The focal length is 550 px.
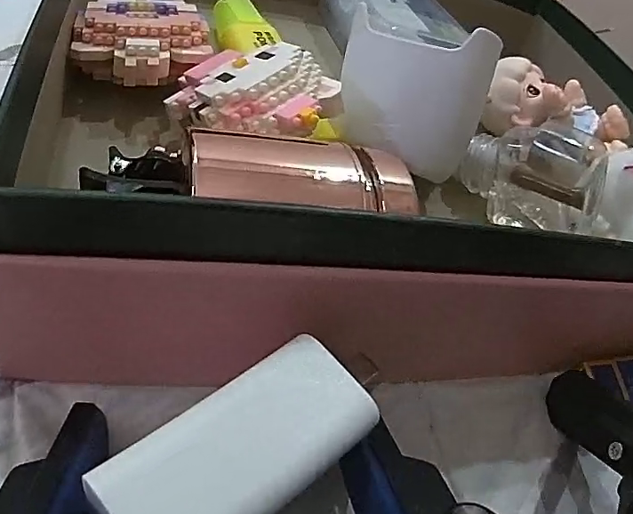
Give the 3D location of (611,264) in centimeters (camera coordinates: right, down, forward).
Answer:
(7.6, 0.1, 12.6)

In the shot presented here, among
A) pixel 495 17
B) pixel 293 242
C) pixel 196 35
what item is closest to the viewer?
pixel 293 242

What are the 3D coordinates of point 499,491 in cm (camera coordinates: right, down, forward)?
(5.2, 6.2, 13.4)

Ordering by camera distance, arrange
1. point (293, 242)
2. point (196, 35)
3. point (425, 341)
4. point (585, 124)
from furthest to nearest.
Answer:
point (585, 124)
point (196, 35)
point (425, 341)
point (293, 242)

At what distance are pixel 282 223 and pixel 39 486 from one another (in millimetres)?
61

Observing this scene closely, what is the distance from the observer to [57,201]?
7.9 cm

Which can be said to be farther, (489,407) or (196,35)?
(196,35)

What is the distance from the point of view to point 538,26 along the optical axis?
0.319m

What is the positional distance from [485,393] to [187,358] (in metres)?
0.090

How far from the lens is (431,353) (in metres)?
0.135

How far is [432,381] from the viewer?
0.491 feet

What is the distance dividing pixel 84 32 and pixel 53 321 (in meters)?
0.120

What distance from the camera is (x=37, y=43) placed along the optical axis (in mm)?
114

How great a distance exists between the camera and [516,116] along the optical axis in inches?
8.89

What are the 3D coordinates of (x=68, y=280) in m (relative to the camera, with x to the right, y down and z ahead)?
(-0.043, 0.004, 0.089)

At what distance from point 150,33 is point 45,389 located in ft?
0.411

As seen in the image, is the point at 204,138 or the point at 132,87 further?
the point at 132,87

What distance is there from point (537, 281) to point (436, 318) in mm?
26

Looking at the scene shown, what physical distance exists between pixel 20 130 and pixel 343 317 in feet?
0.260

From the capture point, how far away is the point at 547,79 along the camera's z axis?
315 mm

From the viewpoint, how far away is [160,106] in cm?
18.8

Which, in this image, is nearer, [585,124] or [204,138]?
[204,138]

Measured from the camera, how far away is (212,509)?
0.249 ft
